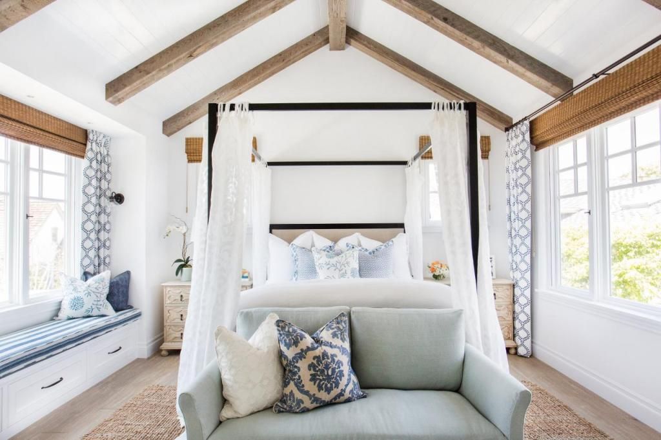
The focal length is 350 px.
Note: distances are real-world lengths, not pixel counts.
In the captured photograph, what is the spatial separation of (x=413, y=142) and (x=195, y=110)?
2524mm

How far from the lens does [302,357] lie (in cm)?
166

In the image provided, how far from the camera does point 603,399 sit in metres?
2.62

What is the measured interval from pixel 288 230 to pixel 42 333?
2.30m

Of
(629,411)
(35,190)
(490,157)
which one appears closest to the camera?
(629,411)

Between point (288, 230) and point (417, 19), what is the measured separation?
7.99 ft

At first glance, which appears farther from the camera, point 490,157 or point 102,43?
point 490,157

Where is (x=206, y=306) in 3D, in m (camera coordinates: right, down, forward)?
(-0.71, 0.50, 2.02)

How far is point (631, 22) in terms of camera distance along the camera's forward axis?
7.43 feet

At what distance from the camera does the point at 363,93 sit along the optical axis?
13.8ft

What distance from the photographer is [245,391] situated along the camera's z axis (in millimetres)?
1604

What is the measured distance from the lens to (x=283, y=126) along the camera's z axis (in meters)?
4.19

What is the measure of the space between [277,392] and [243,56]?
3.24 m

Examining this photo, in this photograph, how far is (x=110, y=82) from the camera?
296 cm

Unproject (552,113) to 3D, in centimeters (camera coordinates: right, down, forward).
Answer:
(198, -95, 314)

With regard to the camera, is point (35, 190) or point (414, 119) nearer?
point (35, 190)

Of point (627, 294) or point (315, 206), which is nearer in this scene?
point (627, 294)

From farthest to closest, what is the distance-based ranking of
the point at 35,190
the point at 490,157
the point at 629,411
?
the point at 490,157
the point at 35,190
the point at 629,411

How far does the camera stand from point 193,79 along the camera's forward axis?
11.6ft

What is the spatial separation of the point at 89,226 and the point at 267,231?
1.67m

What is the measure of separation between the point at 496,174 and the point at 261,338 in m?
3.47

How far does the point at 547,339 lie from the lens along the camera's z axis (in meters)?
3.36

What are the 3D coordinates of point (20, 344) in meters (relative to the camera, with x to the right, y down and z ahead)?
(-2.07, 0.83, 2.35)
